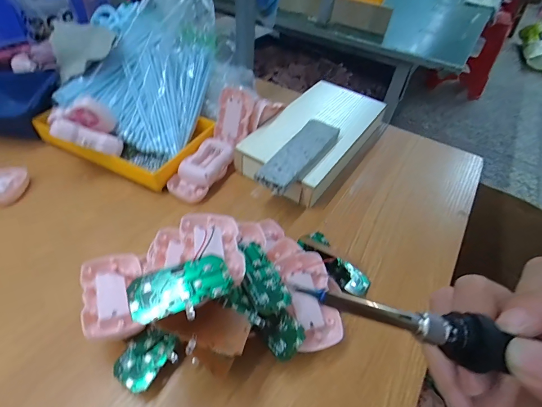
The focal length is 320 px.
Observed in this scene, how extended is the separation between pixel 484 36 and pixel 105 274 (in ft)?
6.74

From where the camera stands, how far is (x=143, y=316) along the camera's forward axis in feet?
0.71

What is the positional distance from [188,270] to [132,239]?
16.1 centimetres

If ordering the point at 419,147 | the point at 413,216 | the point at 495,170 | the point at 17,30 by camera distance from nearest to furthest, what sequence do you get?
1. the point at 413,216
2. the point at 419,147
3. the point at 17,30
4. the point at 495,170

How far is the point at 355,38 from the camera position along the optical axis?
879 millimetres

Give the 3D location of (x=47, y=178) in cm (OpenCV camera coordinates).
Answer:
(-31.8, -3.6, 44.5)

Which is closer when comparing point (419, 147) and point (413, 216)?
point (413, 216)

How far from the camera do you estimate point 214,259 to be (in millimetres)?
259

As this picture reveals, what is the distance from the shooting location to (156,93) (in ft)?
1.58

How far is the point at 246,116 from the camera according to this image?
0.48 meters

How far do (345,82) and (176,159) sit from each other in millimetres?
1144

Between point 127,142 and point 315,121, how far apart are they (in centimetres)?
28.4

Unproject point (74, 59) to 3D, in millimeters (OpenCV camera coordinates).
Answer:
(-324, -236, 514)

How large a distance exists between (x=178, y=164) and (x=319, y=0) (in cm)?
79.5

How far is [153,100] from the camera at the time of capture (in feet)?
1.57

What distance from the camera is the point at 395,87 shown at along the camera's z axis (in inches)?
36.88

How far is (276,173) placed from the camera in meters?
0.40

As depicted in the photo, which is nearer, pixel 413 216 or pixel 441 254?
pixel 441 254

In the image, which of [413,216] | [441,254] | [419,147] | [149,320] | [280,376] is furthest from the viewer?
[419,147]

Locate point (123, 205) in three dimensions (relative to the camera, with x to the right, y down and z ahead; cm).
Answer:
(-19.9, 0.2, 42.2)

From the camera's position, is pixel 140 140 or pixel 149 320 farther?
pixel 140 140

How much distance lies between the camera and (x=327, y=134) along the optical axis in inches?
18.62

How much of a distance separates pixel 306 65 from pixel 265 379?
1.40 m
